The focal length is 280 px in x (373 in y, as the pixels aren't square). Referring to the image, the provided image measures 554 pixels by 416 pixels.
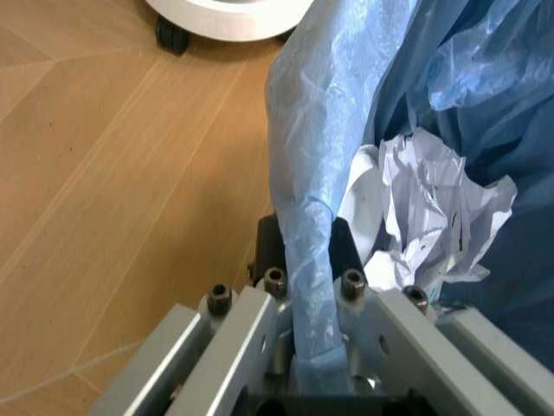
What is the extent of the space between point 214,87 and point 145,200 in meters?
0.199

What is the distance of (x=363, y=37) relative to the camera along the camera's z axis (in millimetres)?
111

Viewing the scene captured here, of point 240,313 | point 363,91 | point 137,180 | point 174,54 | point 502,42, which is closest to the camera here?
point 240,313

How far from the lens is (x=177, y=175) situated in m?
0.448

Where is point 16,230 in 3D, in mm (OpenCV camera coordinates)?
(-360, 24, 386)

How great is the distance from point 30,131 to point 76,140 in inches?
2.73

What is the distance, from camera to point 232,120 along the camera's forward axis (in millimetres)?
497

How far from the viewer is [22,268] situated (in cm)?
37.2

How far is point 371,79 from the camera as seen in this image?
115 millimetres

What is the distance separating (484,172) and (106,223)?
450 millimetres

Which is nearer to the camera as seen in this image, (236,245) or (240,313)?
(240,313)

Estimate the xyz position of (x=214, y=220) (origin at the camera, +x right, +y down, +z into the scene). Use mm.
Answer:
(-94, 14, 434)

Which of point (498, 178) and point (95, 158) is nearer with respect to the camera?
point (498, 178)

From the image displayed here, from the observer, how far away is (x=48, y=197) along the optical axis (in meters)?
0.407

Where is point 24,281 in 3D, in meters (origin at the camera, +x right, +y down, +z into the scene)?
(-0.333, 0.073, 0.368)

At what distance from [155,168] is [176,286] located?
5.90 inches

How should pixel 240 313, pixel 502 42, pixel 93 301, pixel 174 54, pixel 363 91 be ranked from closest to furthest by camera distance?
1. pixel 240 313
2. pixel 363 91
3. pixel 502 42
4. pixel 93 301
5. pixel 174 54

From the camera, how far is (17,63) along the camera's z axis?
18.52 inches

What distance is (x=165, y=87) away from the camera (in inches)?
19.63

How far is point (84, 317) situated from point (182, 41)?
0.377 meters

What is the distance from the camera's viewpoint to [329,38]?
10.8 cm

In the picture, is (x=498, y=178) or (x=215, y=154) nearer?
(x=498, y=178)

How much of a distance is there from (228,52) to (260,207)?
0.840 ft
